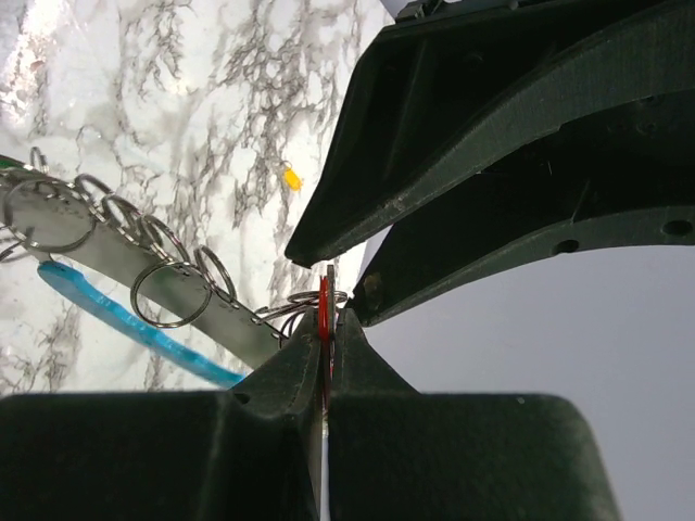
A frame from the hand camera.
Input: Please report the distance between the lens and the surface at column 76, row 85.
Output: 46.2 cm.
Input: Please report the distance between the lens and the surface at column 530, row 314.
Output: 69.0 cm.
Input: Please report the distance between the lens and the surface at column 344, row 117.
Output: 14.1 cm.
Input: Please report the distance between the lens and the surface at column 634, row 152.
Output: 13.3 cm.
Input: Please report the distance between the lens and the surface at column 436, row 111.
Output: 13.2 cm.
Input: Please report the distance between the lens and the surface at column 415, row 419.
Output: 3.3 cm.
